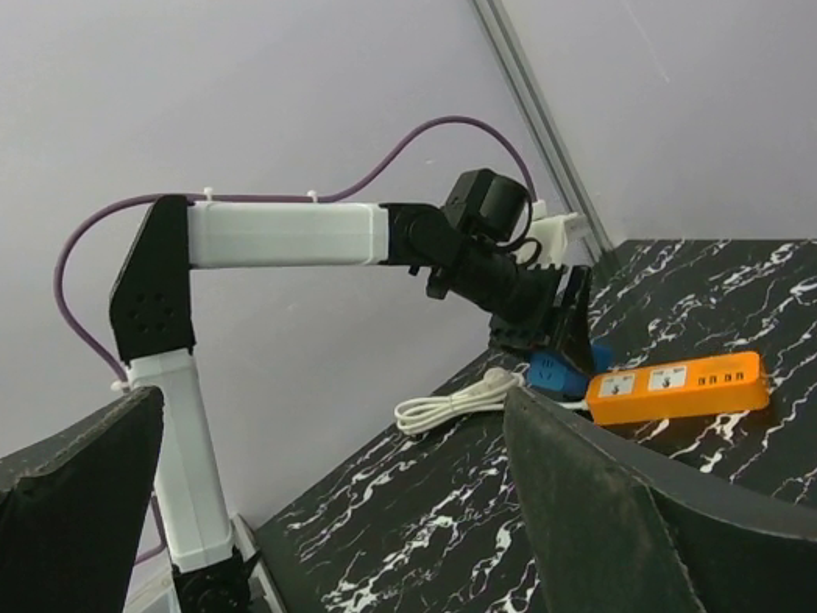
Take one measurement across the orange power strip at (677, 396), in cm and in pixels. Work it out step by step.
Real size ≈ 5.1 cm
Opposite edges: (673, 364), (680, 417)
Size in the image = √((680 - 673)² + (417 - 364)²) = 53 px
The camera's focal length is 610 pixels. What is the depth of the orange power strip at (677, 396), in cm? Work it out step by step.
Distance = focal length × real size / size in the image = 610 × 5.1 / 53 = 58.7 cm
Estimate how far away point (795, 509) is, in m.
0.075
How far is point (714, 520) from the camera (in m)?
0.069
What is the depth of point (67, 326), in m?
0.786
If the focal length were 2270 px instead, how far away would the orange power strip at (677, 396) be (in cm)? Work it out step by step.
Distance = focal length × real size / size in the image = 2270 × 5.1 / 53 = 218.4 cm
